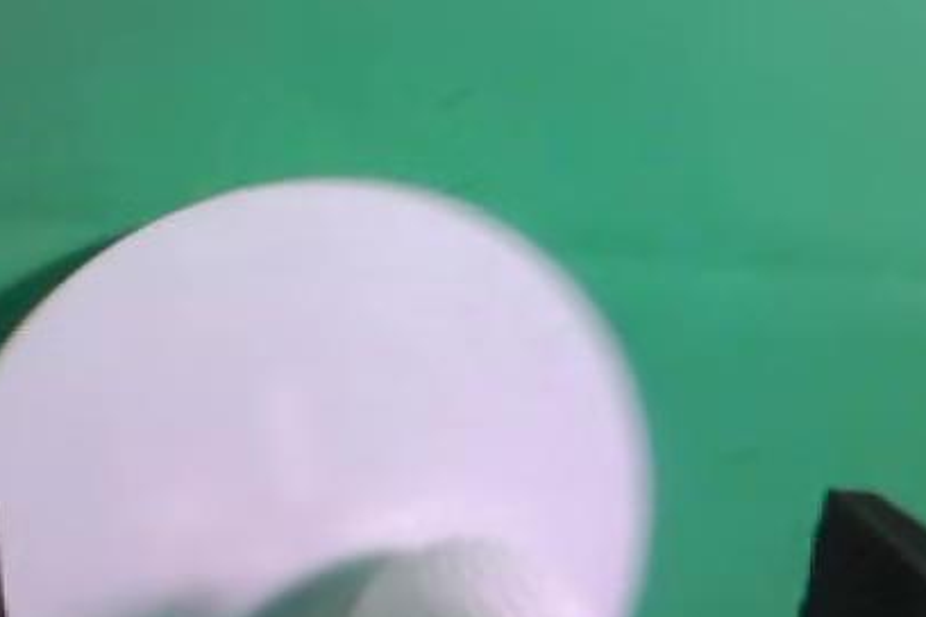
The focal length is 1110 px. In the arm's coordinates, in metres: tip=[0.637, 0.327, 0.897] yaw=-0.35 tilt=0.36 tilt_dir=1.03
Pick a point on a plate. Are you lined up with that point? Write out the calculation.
Plate: pixel (282, 459)
Spot straight below the gripper: (378, 456)
Gap right in the picture ~ -0.017 m
Gap up in the picture ~ -0.001 m
Picture right, in the arm's axes = (cos(yaw), sin(yaw)) = (cos(-0.35), sin(-0.35)) = (0.939, -0.343)
Picture up, in the arm's axes = (-sin(yaw), cos(yaw)) = (0.343, 0.939)
Move = gap right * picture right + gap up * picture up = -0.017 * (0.939, -0.343) + (-0.001) * (0.343, 0.939) = (-0.016, 0.005) m
New position = tip + move = (0.637, 0.327) + (-0.016, 0.005) = (0.621, 0.332) m
Length of the move = sqrt((-0.016)**2 + 0.005**2) = 0.017 m
Lined up (within 0.02 m)? 0.017 < 0.02, so yes
